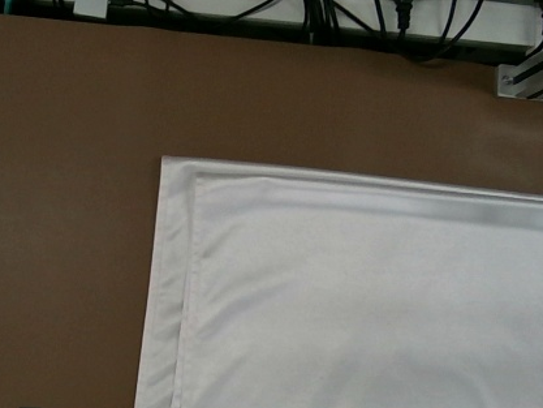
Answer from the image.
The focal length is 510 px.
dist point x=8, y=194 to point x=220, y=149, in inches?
9.9 inches
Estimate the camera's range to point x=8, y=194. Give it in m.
0.556 metres
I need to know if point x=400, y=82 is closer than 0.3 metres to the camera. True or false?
false
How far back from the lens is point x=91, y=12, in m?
0.597 metres
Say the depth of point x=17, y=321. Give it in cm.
53.9 centimetres
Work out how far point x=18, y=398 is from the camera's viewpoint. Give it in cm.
52.8 centimetres
